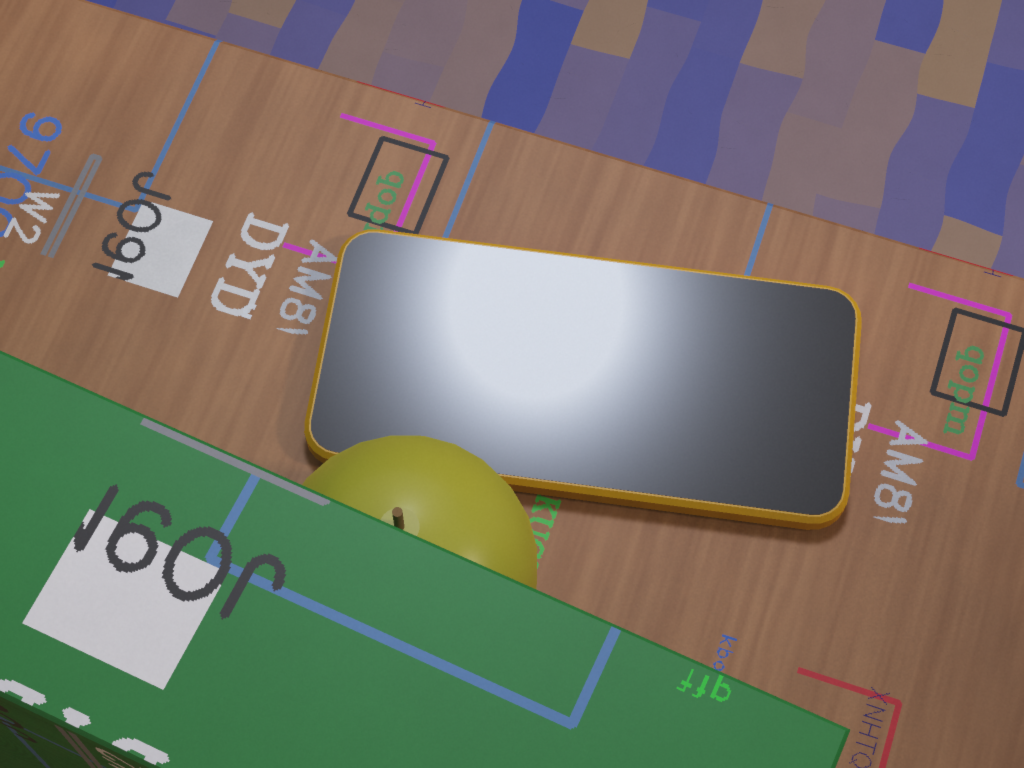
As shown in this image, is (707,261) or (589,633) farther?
(707,261)

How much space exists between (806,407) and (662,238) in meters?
0.07

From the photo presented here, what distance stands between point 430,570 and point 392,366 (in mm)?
207

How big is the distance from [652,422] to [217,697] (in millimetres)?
228

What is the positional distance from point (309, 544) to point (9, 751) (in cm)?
10.3

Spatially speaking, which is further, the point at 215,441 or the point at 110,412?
the point at 215,441

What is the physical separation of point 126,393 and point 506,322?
11.0cm

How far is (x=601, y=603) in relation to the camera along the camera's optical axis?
1.715 feet

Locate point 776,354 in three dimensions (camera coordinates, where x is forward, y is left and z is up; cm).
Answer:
(54.5, -7.5, 0.8)

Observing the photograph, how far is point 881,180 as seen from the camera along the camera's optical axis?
1598 millimetres

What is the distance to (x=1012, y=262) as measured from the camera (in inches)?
61.72

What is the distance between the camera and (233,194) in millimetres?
574

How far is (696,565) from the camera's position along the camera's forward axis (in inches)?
20.76

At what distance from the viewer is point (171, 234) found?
1.865 feet

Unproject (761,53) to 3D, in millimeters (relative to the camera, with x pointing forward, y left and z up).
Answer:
(1649, -215, 284)

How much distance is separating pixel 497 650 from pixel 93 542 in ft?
0.24

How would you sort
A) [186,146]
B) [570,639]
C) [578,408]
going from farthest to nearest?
[186,146] > [578,408] > [570,639]

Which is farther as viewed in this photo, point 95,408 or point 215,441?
point 215,441

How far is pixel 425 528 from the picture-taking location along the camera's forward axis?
46.5 cm

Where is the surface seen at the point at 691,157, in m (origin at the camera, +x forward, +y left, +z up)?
(1.606, -0.150, 0.190)

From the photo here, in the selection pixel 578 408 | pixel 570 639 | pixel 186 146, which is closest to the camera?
pixel 570 639

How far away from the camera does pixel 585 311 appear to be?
0.55 metres

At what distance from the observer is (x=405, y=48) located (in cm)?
164.9
